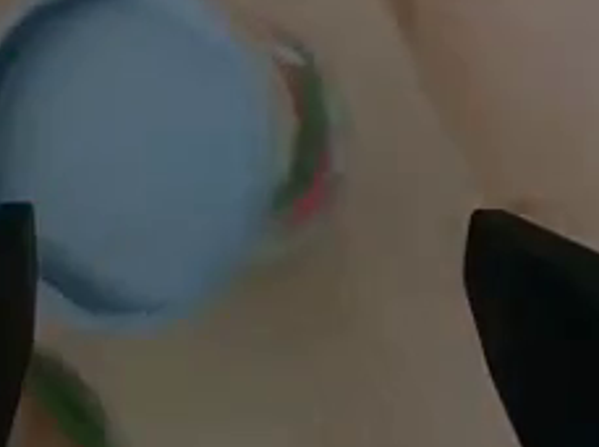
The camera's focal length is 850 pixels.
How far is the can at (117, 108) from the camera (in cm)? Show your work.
Real size ≈ 6.3 cm
Edges: (26, 0), (248, 265)
Size in the image = √((248 - 26)² + (265 - 0)²) = 346 px
Distance = focal length × real size / size in the image = 850 × 6.3 / 346 = 15.5 cm
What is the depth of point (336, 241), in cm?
19.1
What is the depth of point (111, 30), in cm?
15.5
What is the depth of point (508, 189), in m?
0.31
